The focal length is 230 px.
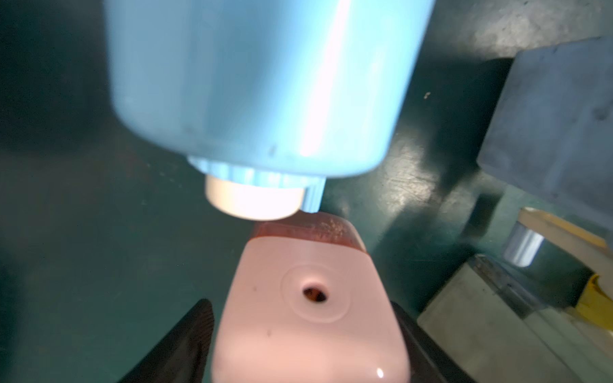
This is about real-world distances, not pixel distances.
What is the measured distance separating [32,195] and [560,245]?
256 millimetres

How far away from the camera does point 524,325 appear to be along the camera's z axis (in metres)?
0.099

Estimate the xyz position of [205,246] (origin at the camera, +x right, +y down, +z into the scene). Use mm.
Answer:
(-60, 30, 133)

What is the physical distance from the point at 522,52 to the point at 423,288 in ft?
0.399

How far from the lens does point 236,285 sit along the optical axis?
0.073m

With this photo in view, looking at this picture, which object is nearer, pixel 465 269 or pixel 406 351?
pixel 406 351

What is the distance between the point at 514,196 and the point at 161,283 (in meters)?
0.209

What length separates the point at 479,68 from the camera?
106mm

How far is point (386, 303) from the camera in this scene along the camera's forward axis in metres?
0.076

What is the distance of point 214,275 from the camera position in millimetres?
140

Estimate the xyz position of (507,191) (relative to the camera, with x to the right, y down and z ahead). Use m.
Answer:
(0.107, 0.000, 0.127)

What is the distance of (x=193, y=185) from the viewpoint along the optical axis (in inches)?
4.75

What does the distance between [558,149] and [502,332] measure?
0.245ft

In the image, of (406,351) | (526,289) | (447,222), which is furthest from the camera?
(447,222)

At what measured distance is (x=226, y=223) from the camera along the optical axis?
12.8 cm

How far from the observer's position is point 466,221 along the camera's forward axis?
13.2 centimetres

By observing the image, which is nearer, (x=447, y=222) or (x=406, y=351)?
(x=406, y=351)
